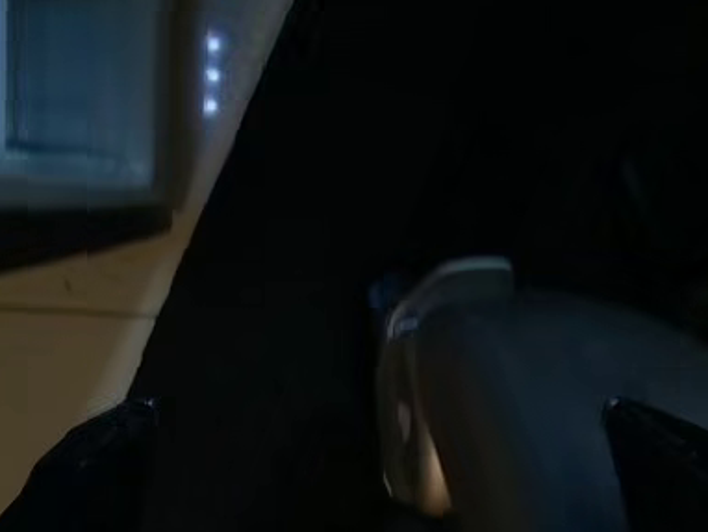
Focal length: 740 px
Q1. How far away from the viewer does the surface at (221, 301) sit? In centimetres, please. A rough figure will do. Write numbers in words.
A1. fifty-nine centimetres

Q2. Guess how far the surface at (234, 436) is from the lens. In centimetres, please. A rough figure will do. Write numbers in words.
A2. sixty centimetres

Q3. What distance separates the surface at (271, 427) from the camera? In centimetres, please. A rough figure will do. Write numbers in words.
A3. sixty-one centimetres

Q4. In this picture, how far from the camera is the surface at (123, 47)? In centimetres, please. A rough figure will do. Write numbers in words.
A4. fifty centimetres

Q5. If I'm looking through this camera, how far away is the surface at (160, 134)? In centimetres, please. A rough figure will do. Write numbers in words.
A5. fifty-three centimetres

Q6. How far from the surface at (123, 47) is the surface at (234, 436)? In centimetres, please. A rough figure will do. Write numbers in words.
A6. thirty-one centimetres

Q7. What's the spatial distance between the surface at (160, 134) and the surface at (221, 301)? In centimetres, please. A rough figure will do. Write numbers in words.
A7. fourteen centimetres

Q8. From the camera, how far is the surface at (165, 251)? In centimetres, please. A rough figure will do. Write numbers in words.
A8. fifty-eight centimetres

